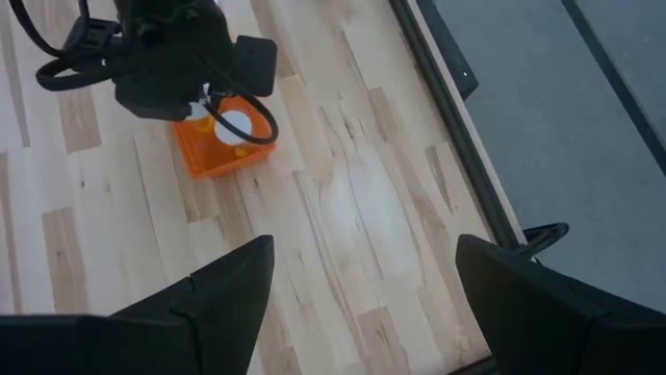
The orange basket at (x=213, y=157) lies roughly 0.410 m from the fingertips.
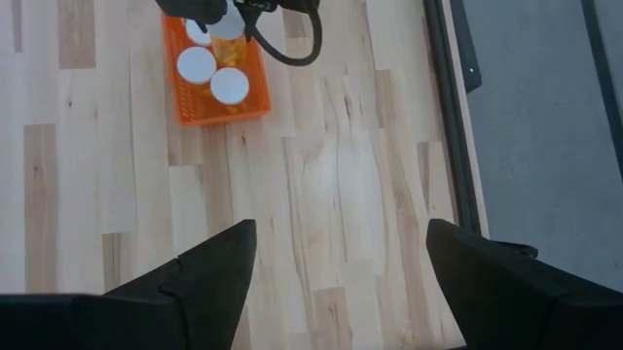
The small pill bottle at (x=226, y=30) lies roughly 0.288 m from the fingertips.
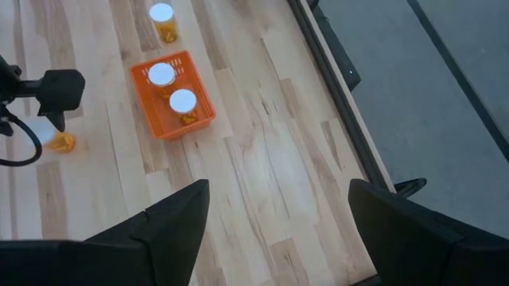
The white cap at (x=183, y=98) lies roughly 0.374 m from the fingertips.
